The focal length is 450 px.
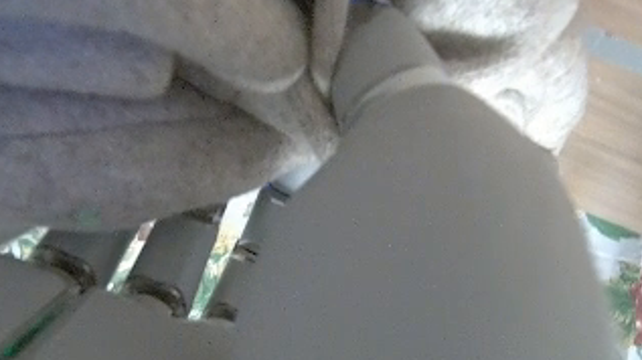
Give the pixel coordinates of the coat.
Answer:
(53, 21)

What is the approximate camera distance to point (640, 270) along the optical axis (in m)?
0.486

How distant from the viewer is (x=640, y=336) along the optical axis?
471 mm

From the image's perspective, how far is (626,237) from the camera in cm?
49.4

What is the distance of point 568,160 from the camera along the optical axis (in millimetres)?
350
